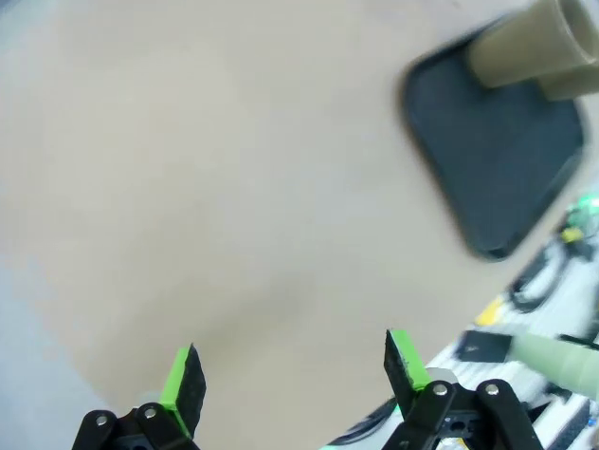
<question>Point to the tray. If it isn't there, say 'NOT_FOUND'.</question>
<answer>(499, 148)</answer>
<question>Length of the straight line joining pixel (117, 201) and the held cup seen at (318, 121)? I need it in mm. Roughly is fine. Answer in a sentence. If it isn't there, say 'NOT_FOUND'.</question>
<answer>NOT_FOUND</answer>
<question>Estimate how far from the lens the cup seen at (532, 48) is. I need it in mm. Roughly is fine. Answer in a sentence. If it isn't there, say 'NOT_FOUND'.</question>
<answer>Relative to the camera, the cup seen at (532, 48) sits at a depth of 256 mm.</answer>
